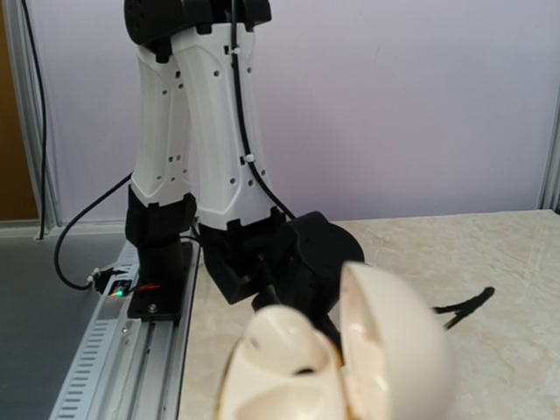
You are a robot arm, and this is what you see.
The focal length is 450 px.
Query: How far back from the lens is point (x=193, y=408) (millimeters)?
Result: Its depth is about 416 millimeters.
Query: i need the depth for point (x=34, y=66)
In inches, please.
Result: Estimated at 27.4 inches.
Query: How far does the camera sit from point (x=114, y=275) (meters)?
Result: About 0.652 meters from the camera.
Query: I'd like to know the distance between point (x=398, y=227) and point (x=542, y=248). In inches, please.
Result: Around 10.1 inches, point to point.
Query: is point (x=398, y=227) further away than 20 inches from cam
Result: yes
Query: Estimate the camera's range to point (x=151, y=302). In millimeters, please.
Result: About 567 millimeters from the camera.
